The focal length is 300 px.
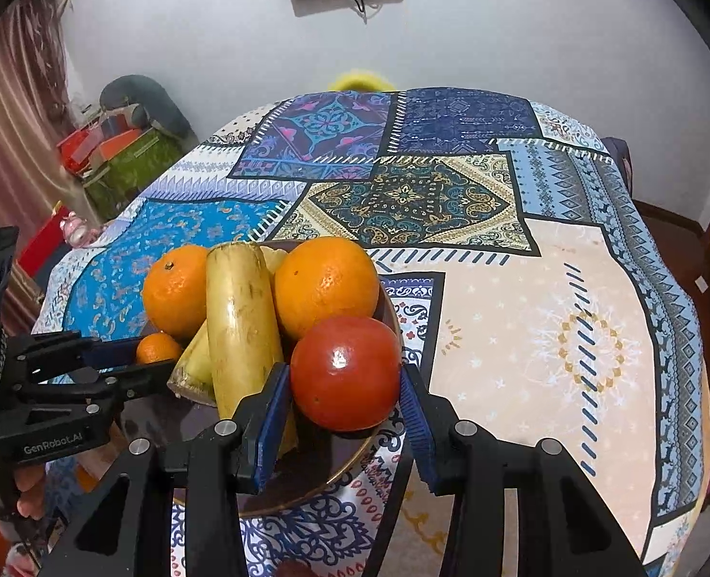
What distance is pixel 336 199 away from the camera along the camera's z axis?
0.313 m

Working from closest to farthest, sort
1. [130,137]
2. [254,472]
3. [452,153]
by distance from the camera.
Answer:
[254,472], [452,153], [130,137]

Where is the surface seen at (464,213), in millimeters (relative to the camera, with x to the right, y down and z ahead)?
(105, -72, 266)

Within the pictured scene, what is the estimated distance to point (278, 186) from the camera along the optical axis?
1.155 feet

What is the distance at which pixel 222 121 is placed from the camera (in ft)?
3.914

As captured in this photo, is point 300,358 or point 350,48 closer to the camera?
point 300,358

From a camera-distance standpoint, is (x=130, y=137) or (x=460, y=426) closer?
(x=460, y=426)

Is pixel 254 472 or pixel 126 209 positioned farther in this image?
pixel 126 209

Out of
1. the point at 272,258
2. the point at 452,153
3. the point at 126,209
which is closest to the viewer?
the point at 272,258

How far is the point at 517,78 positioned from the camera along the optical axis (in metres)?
0.805

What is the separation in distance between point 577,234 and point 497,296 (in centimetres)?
13.8

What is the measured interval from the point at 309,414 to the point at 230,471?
5.2 cm

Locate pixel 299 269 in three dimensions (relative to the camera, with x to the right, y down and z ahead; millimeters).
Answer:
(-28, -10, 149)

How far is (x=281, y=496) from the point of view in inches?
4.26

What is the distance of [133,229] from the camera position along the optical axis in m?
0.337

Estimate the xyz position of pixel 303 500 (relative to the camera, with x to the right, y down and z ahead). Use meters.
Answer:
(-0.022, 0.093, 0.105)

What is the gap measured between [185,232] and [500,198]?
352 mm

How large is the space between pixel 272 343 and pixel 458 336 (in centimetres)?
10.7

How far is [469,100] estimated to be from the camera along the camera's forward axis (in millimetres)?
362

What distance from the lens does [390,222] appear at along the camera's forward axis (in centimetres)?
26.5

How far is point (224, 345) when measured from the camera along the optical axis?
0.122 meters

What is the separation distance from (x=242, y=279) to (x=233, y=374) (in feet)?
0.146

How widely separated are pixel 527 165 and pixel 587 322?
216 millimetres
